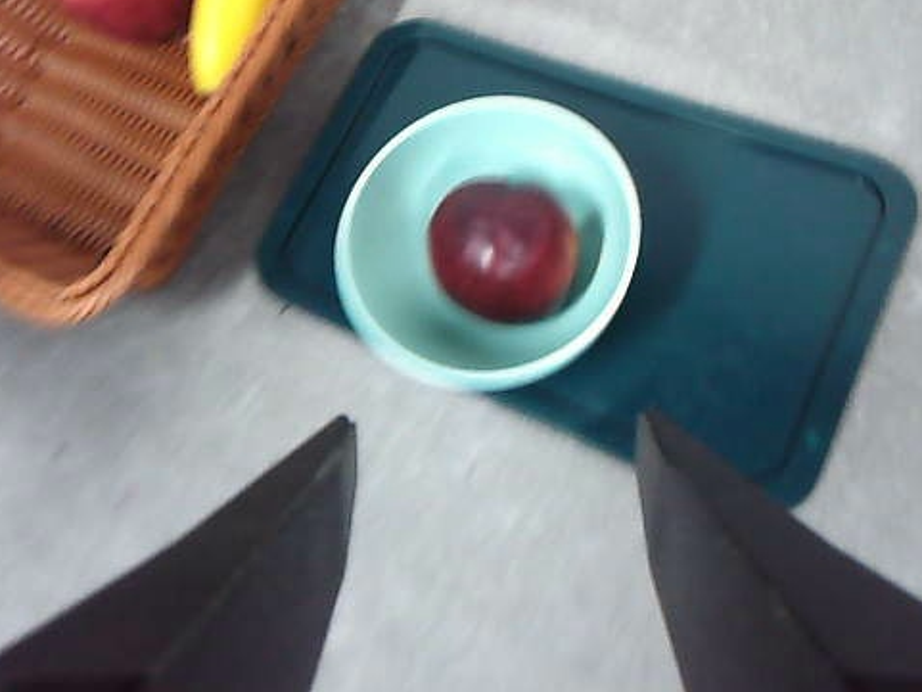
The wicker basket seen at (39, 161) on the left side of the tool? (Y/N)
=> Y.
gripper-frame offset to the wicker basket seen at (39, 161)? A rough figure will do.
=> 240mm left / 58mm down / 338mm forward.
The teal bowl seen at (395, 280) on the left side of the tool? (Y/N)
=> Y.
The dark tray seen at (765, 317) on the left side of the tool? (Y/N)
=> N.
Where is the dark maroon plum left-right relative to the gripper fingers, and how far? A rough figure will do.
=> 5mm right.
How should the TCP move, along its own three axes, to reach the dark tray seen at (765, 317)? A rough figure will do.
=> 112mm right / 89mm down / 217mm forward.
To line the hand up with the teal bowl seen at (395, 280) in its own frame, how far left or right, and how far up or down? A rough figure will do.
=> 42mm left / 79mm down.
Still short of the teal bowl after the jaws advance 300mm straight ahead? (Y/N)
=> N.
